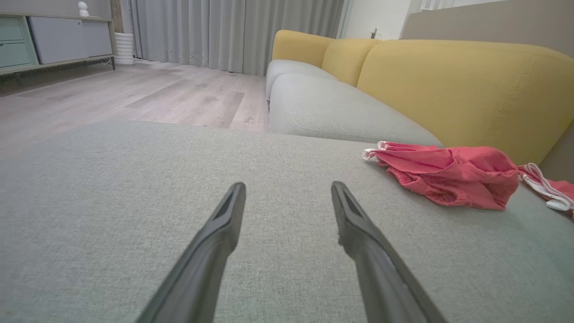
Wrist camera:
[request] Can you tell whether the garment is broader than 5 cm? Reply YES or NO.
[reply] YES
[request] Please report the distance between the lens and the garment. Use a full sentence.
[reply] By my estimate, the garment is 27.8 cm from the camera.
